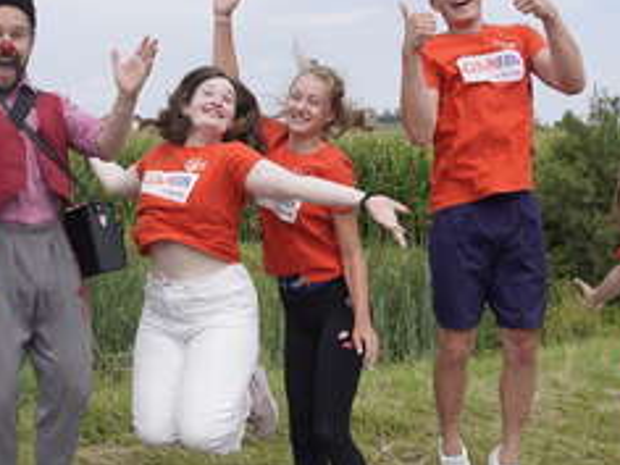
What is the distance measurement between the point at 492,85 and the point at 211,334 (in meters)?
1.59

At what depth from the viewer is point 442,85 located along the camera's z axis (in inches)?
217

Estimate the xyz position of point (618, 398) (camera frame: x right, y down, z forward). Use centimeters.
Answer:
(203, 109, 862)

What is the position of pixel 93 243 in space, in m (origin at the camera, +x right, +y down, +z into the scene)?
(-0.78, 0.04, 4.69)

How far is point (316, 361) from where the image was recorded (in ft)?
16.0

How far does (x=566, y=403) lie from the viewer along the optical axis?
27.1 feet

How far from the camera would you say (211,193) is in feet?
15.9

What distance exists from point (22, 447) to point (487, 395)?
3.25 metres

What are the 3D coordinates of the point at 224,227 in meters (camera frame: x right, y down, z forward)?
(-0.32, -0.02, 4.91)

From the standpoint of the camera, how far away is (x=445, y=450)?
18.6 ft

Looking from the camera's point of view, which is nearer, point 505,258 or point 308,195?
point 308,195

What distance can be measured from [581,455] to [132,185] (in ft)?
10.7

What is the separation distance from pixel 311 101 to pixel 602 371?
4963 millimetres

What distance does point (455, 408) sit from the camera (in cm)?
566

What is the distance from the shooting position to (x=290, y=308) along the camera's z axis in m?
4.96

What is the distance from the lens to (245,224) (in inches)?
797

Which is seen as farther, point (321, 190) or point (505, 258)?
point (505, 258)

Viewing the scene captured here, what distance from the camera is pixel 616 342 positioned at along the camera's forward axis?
11183 mm

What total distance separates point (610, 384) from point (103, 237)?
17.1 ft

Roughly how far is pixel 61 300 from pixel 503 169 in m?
1.90

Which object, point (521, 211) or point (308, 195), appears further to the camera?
point (521, 211)
